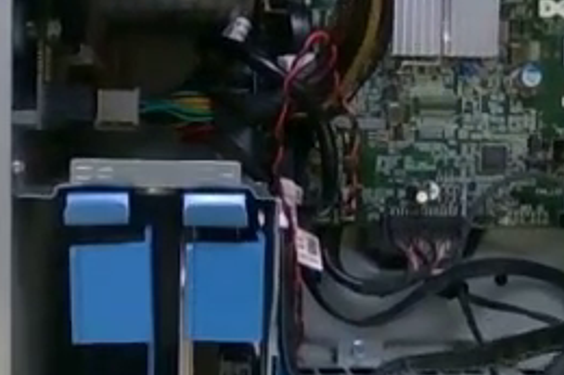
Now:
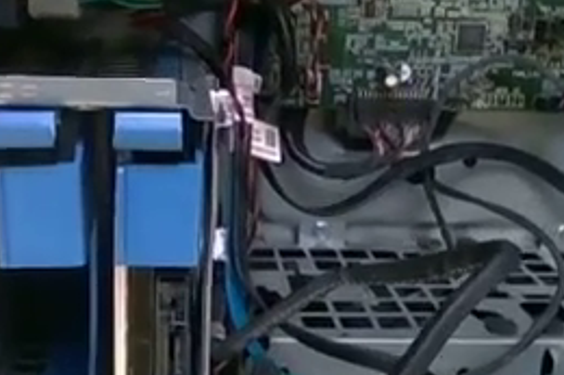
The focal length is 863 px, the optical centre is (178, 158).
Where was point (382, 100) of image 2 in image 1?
[414, 217]
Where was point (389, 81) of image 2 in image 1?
[420, 198]
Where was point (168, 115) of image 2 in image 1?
[232, 196]
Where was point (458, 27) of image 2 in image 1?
[481, 148]
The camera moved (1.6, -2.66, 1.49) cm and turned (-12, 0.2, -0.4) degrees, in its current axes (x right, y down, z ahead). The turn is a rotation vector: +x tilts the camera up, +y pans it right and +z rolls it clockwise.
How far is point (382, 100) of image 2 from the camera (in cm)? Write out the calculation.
Same point in image 1: (414, 217)
Lens distortion: small
Without the rotation = (414, 217) rotated by (12, -0.2, 0.4) degrees = (413, 37)
Parallax in y = 37 - 100 = -63 px
Pixels from centre = 37 - 158 = -121 px
Depth = (focal length * move down - pixels from centre * move ahead) / parallax = (863 * (-2.66) - (-121) * 1.49) / (-63) = (-2295.58 - (-180.29)) / (-63) = -2115.29 / (-63) = 33.6 cm
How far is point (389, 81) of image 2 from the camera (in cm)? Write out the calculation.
Same point in image 1: (420, 198)
Lens distortion: small
Without the rotation = (420, 198) rotated by (12, -0.2, 0.4) degrees = (420, 18)
Parallax in y = 18 - 81 = -63 px
Pixels from centre = 18 - 158 = -140 px
Depth = (focal length * move down - pixels from centre * move ahead) / parallax = (863 * (-2.66) - (-140) * 1.49) / (-63) = (-2295.58 - (-208.6)) / (-63) = -2086.98 / (-63) = 33.1 cm
